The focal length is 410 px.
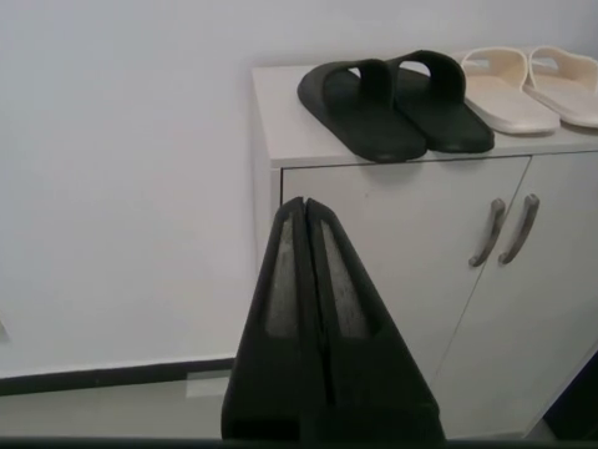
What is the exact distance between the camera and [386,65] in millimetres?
427

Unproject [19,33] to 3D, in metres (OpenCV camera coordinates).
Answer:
(-0.380, -0.260, 0.520)

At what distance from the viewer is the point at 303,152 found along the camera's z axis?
1.184 feet

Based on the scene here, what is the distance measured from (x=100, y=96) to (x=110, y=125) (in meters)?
0.045

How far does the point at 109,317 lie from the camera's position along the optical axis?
84.6cm

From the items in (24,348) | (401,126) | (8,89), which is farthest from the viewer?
(24,348)

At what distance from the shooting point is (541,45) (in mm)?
677

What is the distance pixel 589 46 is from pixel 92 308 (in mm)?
1037

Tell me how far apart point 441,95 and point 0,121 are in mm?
617

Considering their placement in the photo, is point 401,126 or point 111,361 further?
point 111,361

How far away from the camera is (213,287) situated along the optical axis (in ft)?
2.773

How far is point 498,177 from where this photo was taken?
0.425m

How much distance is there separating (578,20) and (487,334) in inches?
20.26

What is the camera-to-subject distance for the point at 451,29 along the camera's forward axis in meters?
0.635

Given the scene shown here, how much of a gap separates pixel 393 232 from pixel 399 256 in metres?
0.041

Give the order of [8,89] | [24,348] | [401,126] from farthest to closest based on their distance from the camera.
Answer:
1. [24,348]
2. [8,89]
3. [401,126]

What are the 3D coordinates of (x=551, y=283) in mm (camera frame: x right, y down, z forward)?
(333, 79, 556)

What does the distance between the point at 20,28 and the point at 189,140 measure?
0.269 m

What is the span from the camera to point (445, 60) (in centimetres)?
45.0

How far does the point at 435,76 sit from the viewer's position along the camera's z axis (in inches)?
18.57

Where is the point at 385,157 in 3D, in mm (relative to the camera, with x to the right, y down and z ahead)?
(73, -58, 356)

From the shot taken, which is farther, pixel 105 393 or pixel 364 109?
pixel 105 393

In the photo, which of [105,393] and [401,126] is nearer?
[401,126]
